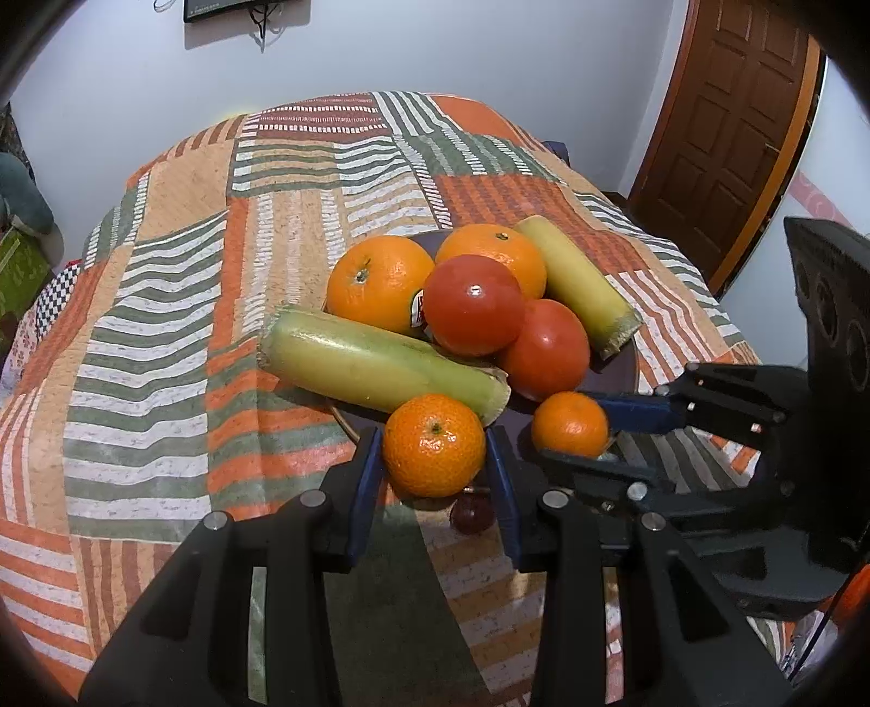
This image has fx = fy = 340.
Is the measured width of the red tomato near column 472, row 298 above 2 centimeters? yes
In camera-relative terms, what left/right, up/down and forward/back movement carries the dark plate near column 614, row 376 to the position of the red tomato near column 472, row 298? left 9.2 centimeters / up 3.7 centimeters / back 4.7 centimeters
